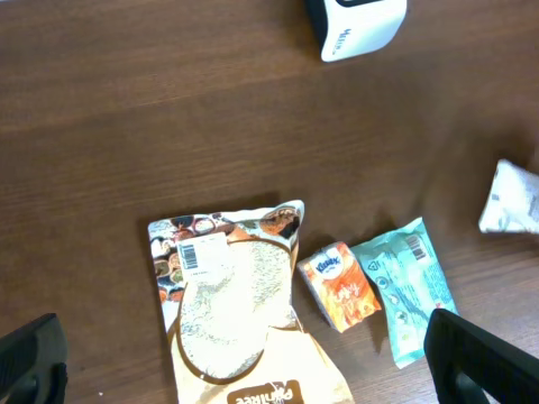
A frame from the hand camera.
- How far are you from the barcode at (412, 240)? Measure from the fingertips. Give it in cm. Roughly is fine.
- 31 cm.
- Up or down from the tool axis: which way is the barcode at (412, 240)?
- Down.
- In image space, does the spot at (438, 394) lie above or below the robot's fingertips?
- Below.
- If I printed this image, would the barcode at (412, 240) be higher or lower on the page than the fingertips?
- Higher.
